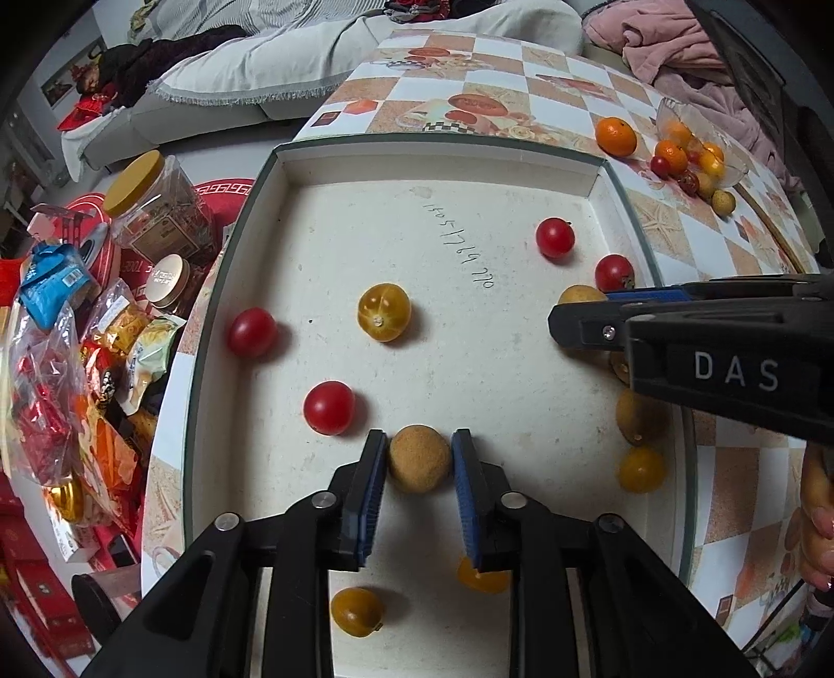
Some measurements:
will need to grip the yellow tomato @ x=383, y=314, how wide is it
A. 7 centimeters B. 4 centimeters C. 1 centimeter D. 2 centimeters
D

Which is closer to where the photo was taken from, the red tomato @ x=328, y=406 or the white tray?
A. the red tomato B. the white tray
A

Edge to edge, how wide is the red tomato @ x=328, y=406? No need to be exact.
2 centimeters

